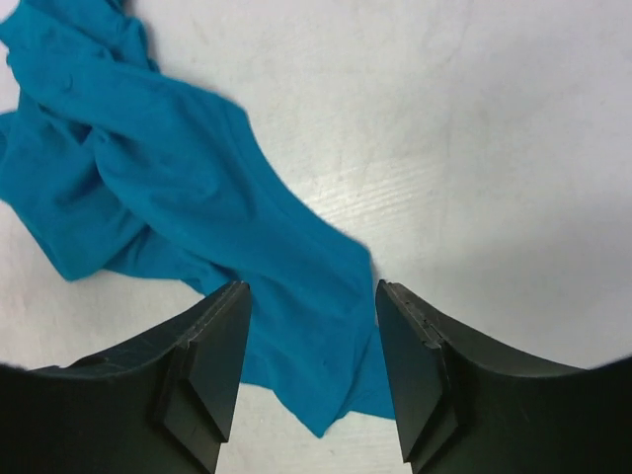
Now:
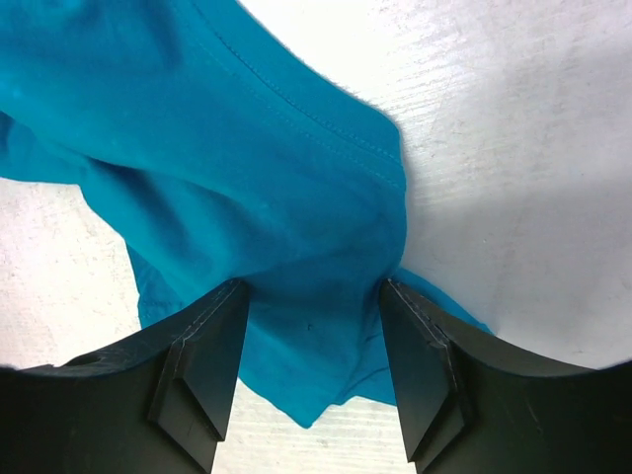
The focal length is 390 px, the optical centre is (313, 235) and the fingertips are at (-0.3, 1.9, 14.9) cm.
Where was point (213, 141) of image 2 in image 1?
[273, 257]
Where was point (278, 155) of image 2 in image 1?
[308, 264]
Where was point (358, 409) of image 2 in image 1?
[354, 421]
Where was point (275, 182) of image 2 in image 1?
[305, 278]
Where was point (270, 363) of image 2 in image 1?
[298, 390]
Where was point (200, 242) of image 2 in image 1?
[266, 310]
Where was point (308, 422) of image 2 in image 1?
[321, 431]
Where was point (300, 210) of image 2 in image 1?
[320, 292]
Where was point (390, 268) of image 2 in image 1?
[368, 323]
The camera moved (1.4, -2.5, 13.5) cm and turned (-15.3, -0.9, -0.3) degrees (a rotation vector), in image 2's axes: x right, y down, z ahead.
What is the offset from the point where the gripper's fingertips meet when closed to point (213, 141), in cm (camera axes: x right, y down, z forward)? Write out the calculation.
Match in image 1: (273, 257)
Lens distortion: small
Corrected for the turn = (273, 257) rotated by (15.3, 0.9, 0.3) degrees = (279, 151)
Disparity in x = 279 - 213 = 66 px
Pixels from centre = 279 - 313 = -34 px
Depth = (focal length * move right - pixels from centre * move ahead) / disparity = (390 * 1.4 - (-34) * 13.5) / 66 = (546 - (-459)) / 66 = 1005 / 66 = 15.2 cm
Right of the camera = (x - centre x) * depth / focal length = (213 - 313) * 15.2 / 390 = -3.9 cm
Down from the camera = (y - centre y) * depth / focal length = (141 - 235) * 15.2 / 390 = -3.7 cm
Offset = (right, down, depth) - fingertips = (-3.9, -3.7, 15.2) - (-0.3, 1.9, 14.9) = (-3.6, -5.6, 0.3) cm
Is that point where the fingertips would close? no
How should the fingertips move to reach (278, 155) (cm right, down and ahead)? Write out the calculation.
Match in image 1: (308, 264)
Lens distortion: small
Corrected for the turn = (308, 264) rotated by (15.3, 0.9, 0.3) degrees = (314, 159)
Disparity in x = 314 - 278 = 36 px
Pixels from centre = 314 - 313 = 1 px
Depth = (focal length * move right - pixels from centre * move ahead) / disparity = (390 * 1.4 - 1 * 13.5) / 36 = (546 - 13.5) / 36 = 532.5 / 36 = 14.8 cm
Right of the camera = (x - centre x) * depth / focal length = (278 - 313) * 14.8 / 390 = -1.3 cm
Down from the camera = (y - centre y) * depth / focal length = (155 - 235) * 14.8 / 390 = -3.0 cm
Offset = (right, down, depth) - fingertips = (-1.3, -3.0, 14.8) - (-0.3, 1.9, 14.9) = (-1.0, -4.9, -0.1) cm
Is that point where the fingertips would close? no
